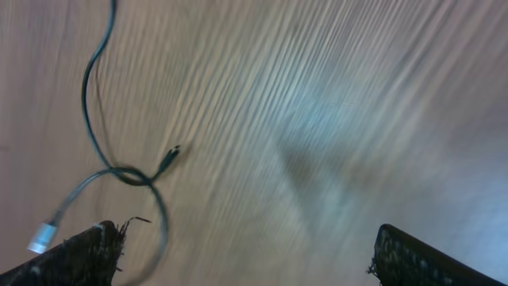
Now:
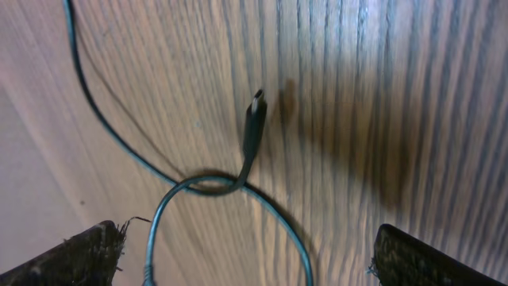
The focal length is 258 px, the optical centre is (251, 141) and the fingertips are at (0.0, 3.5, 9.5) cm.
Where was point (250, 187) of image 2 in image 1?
[152, 188]
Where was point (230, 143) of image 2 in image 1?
[154, 160]
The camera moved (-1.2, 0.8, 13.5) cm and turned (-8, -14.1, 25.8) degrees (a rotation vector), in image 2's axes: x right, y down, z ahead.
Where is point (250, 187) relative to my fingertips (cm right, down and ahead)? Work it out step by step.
In image 1: (152, 188)
Lens distortion: small
Without the rotation = (152, 188) rotated by (8, 14.1, -25.8) degrees = (239, 173)
Shift in y = 173 − 187 = -14 px
Pixels from centre = 173 − 141 = 32 px
Depth = (focal length × move down − pixels from centre × move ahead) / shift = (258 × 0.8 − 32 × 13.5) / (-14) = (206.4 − 432) / (-14) = -225.6 / (-14) = 16.1 cm
Right of the camera = (x − centre x) × depth / focal length = (250 − 251) × 16.1 / 258 = -0.1 cm
Down from the camera = (y − centre y) × depth / focal length = (187 − 141) × 16.1 / 258 = 2.9 cm
From the fingertips = (right, down, depth) − fingertips = (-0.1, 2.9, 16.1) − (0.0, 3.5, 9.5) = (-0.1, -0.6, 6.6) cm
Would closing now pinch that exact spot? no
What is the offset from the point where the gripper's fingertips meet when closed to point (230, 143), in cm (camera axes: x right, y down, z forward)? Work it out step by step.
In image 1: (154, 160)
Lens distortion: small
Without the rotation = (154, 160) rotated by (8, 14.1, -25.8) degrees = (229, 149)
Shift in y = 149 − 143 = 6 px, too small to triangulate
Depth by eye ≈ 15.1 cm
Right of the camera = (x − centre x) × depth / focal length = (230 − 251) × 15.1 / 258 = -1.2 cm
Down from the camera = (y − centre y) × depth / focal length = (143 − 141) × 15.1 / 258 = 0.1 cm
From the fingertips = (right, down, depth) − fingertips = (-1.2, 0.1, 15.1) − (0.0, 3.5, 9.5) = (-1.2, -3.4, 5.6) cm
Would closing now pinch that exact spot? no
